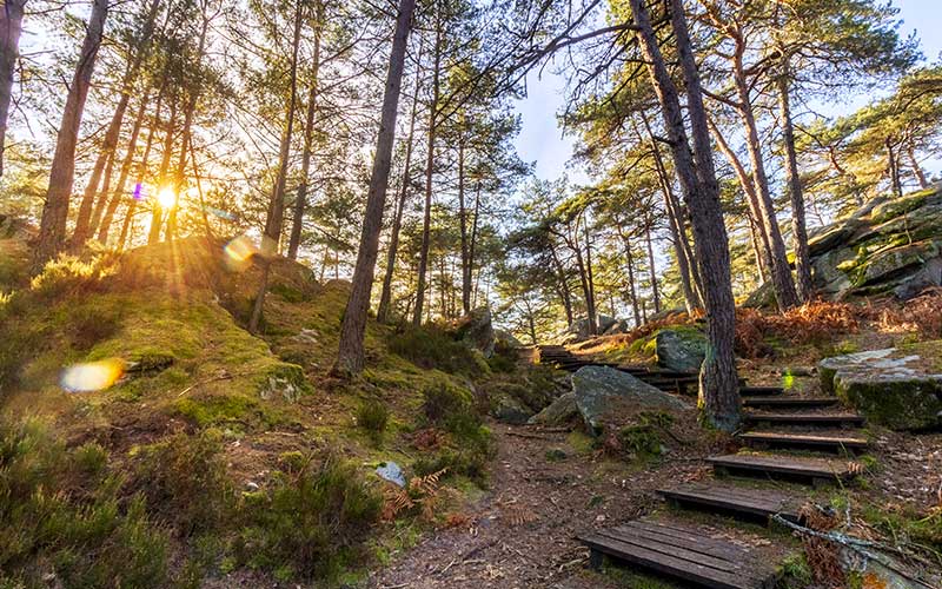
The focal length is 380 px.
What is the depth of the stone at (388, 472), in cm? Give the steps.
Endpoints: (375, 469), (405, 482)
Physical size ≈ 34.8 cm
Size in pixels = √((405 − 375)² + (482 − 469)²) = 33 px
Depth = focal length × physical size / size in pixels = 380 × 34.8 / 33 = 400.7 cm
